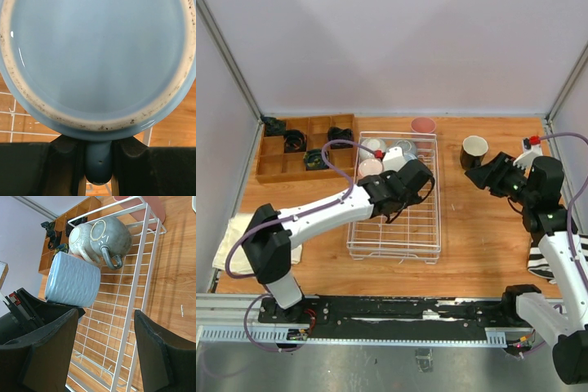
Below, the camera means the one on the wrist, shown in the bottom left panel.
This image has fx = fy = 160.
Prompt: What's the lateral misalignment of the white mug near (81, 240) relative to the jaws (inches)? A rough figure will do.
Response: left 3 inches

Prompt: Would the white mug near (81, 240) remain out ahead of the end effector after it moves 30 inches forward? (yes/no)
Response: no

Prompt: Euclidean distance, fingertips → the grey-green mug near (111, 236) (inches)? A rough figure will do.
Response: 10 inches

